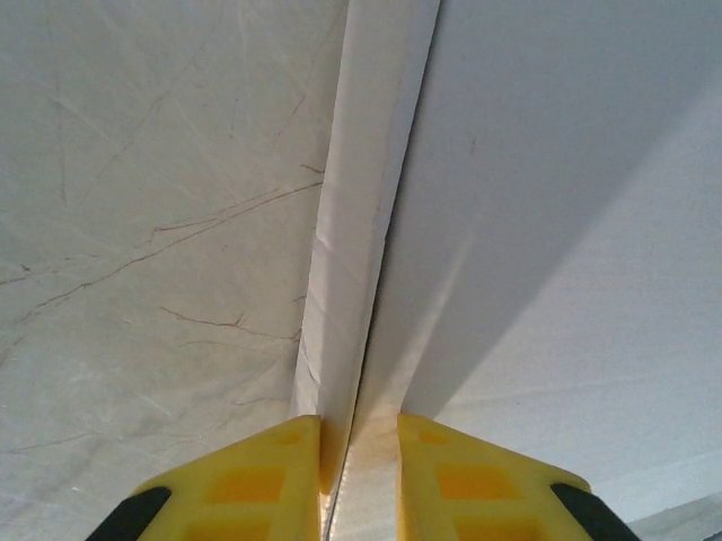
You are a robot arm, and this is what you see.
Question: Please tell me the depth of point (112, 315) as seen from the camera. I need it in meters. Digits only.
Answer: 0.089

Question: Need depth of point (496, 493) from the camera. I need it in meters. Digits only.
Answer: 0.066

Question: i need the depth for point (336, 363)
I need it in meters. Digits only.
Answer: 0.099

